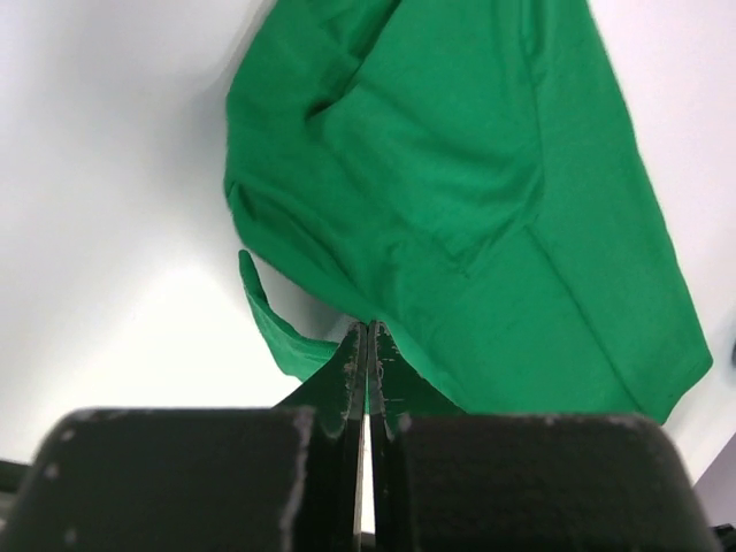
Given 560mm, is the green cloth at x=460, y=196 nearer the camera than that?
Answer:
Yes
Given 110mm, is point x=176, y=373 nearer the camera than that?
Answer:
No
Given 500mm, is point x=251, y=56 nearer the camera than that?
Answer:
Yes
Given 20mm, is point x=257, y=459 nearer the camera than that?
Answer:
No
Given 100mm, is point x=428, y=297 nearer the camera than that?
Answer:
No
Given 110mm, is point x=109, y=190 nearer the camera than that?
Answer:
No
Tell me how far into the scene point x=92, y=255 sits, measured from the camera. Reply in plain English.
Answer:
232mm.
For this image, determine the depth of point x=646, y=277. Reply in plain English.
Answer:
Depth: 434mm.
